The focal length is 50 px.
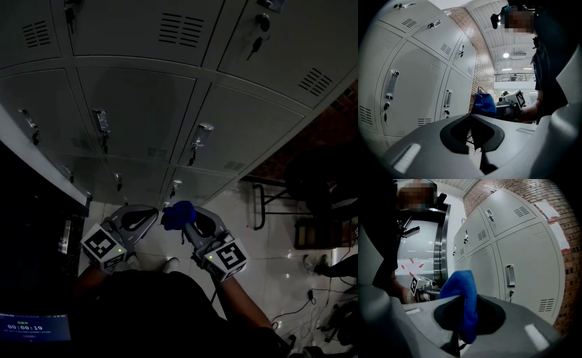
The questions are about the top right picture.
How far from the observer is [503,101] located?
0.180m

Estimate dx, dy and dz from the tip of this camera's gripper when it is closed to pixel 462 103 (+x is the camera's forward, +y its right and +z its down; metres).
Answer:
(0.314, -0.071, 0.066)

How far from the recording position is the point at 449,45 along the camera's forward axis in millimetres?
296

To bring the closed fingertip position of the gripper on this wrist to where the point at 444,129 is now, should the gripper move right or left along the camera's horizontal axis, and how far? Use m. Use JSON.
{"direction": "left", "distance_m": 0.040}

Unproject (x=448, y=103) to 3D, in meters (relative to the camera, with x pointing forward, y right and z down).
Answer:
(0.312, -0.134, 0.091)

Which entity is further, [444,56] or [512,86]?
[512,86]

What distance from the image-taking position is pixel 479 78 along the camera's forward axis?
188.5 cm

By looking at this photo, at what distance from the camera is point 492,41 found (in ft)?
10.402

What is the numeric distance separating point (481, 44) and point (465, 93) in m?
2.995

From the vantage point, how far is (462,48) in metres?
0.409

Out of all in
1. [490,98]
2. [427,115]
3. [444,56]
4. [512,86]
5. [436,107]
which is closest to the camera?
[490,98]

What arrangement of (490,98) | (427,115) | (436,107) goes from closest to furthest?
(490,98) → (427,115) → (436,107)

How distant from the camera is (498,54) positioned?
3923 millimetres

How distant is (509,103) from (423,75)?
0.367 m

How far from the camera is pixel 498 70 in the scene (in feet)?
17.139

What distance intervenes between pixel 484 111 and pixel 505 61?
19.521 ft

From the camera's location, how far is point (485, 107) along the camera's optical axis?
118mm

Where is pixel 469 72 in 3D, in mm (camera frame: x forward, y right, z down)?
(506, -10, -161)

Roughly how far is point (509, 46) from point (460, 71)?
5.403 meters

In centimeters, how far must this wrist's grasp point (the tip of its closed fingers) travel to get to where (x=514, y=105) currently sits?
14.0

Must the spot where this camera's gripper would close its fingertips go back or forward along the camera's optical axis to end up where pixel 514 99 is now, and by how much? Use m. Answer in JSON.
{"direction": "forward", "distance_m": 0.037}

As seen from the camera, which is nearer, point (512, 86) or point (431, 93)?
point (431, 93)

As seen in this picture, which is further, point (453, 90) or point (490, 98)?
point (453, 90)

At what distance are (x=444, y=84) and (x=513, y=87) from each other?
206.95 inches

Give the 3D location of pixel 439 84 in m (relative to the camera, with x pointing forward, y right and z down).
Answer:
(0.262, -0.166, -0.022)

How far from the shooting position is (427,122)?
192 mm

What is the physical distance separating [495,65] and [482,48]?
319.6 cm
